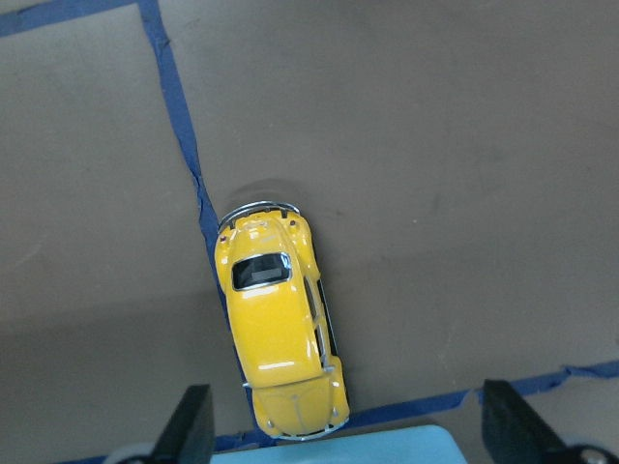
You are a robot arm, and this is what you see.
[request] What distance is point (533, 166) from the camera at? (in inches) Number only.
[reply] 8.5
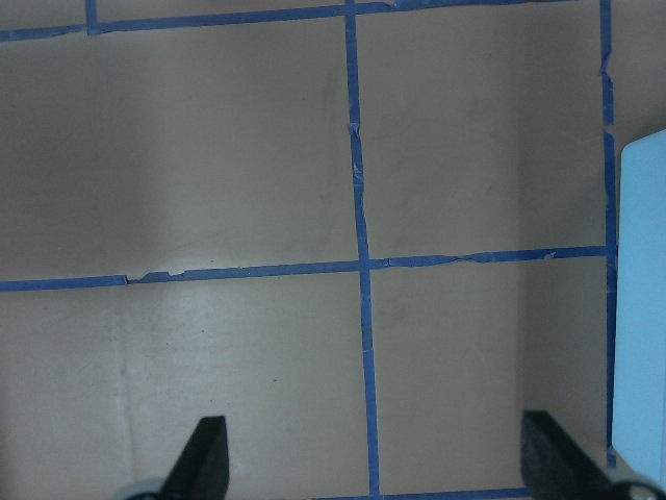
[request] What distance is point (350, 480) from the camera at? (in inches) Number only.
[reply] 19.1
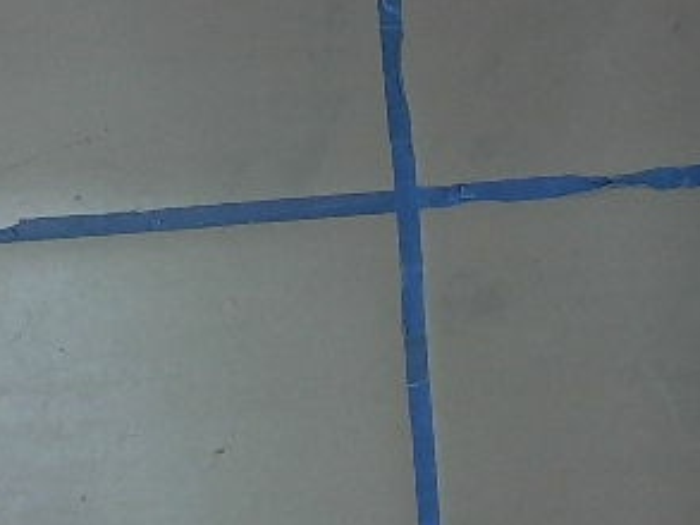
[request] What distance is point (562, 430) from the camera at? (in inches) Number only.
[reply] 20.0
